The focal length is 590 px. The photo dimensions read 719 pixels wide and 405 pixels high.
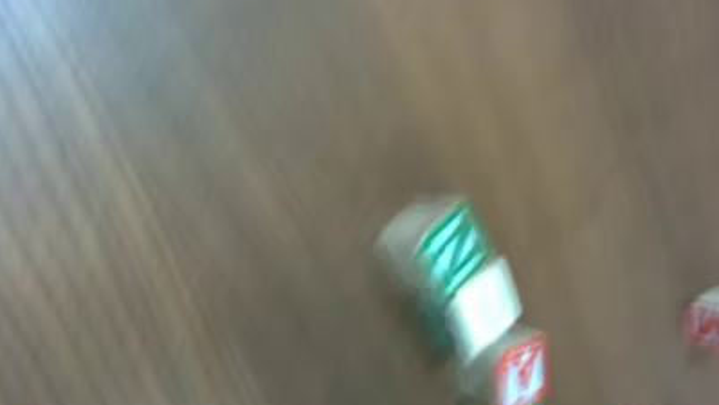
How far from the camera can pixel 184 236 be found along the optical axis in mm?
210

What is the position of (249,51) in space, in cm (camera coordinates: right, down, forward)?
(-4.1, -5.6, 22.1)

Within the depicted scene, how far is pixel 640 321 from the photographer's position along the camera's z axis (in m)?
0.356

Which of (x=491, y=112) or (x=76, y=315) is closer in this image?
(x=76, y=315)

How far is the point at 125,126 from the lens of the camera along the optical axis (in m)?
0.198

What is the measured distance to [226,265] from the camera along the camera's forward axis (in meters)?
0.218

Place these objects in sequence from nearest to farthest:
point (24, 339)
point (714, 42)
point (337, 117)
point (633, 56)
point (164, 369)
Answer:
point (24, 339) → point (164, 369) → point (337, 117) → point (633, 56) → point (714, 42)

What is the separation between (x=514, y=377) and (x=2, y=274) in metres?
0.206

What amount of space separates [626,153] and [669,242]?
0.231 ft

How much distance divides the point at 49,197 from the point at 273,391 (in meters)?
0.111

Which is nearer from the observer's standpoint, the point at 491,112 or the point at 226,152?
the point at 226,152

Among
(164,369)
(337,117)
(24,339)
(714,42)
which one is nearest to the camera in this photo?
(24,339)

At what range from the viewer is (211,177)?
215 mm

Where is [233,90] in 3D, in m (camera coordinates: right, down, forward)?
(-0.047, -0.041, 0.218)

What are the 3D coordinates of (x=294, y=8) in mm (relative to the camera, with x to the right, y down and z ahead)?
(-25, -75, 230)

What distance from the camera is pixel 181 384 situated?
210 millimetres

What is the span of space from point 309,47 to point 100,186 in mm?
96

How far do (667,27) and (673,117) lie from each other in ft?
0.172

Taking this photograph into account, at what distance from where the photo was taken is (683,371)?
38.3cm

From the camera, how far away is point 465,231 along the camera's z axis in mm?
240

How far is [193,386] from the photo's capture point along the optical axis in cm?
21.3
